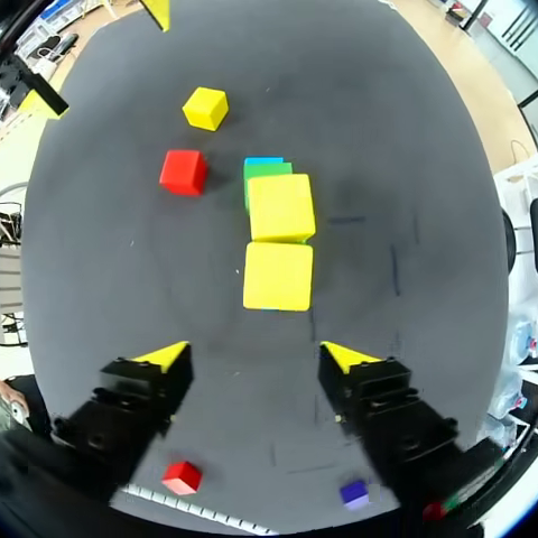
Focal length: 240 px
Query: Determine the physical width of the bright yellow cube @ 280,198. I need it in inches. Answer in JSON.
Result: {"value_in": 1.1}
Query: What's the length of the vector from the top red cube @ 183,174 to the bright yellow cube @ 280,198 in inches? Answer in JSON.
Result: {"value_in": 4.1}
Query: Which is farther away in this picture, the top red cube @ 183,174 or the bright yellow cube @ 280,198? Answer in JSON.
Result: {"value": "top red cube"}
